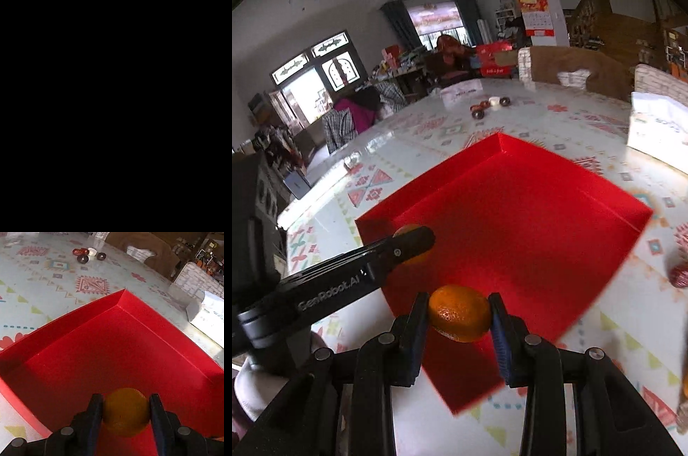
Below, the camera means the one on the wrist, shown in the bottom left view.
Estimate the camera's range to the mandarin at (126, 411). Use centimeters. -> Estimated at 10.3 centimeters.
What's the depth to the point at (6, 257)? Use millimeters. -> Approximately 262 millimeters.
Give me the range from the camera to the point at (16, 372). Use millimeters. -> It's about 134 millimeters away.
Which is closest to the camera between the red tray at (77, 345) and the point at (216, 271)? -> It looks like the red tray at (77, 345) is nearer.
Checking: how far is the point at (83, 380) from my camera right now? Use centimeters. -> Approximately 16.0 centimeters.
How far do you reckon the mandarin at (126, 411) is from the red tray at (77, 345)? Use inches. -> Around 4.2 inches.
